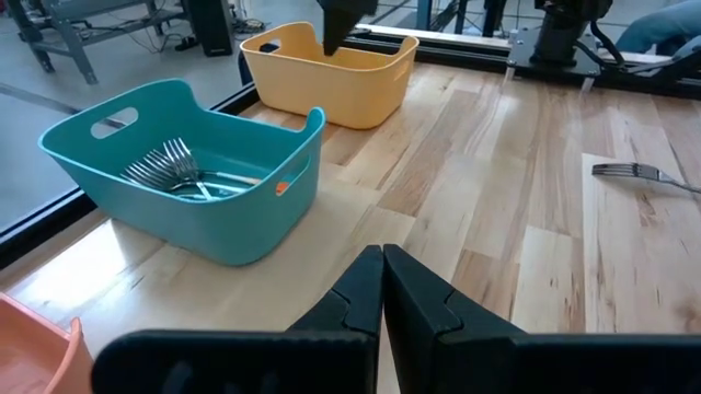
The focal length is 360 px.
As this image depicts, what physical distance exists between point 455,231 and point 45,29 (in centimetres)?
413.2

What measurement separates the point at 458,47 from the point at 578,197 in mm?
386

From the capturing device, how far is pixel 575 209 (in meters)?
0.31

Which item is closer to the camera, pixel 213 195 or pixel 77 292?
pixel 77 292

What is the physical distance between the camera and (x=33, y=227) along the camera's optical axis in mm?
284

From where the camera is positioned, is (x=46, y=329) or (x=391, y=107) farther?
(x=391, y=107)

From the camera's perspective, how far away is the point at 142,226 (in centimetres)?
27.7

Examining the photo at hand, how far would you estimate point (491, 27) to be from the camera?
89.83 inches

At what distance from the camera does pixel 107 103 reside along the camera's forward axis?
315 mm

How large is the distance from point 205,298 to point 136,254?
80 mm

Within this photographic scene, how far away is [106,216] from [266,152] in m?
0.15

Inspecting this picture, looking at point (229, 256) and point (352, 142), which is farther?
point (352, 142)

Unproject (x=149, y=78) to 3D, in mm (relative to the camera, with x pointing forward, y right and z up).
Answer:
(2885, -1667, 1002)

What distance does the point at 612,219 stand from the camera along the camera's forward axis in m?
0.30

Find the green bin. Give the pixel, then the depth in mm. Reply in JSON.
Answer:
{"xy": [193, 164], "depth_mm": 356}

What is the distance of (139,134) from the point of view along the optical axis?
1.125ft

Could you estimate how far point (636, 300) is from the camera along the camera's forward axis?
239 millimetres

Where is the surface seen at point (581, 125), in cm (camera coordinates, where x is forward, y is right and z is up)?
(42.4, 27.5, 9.1)
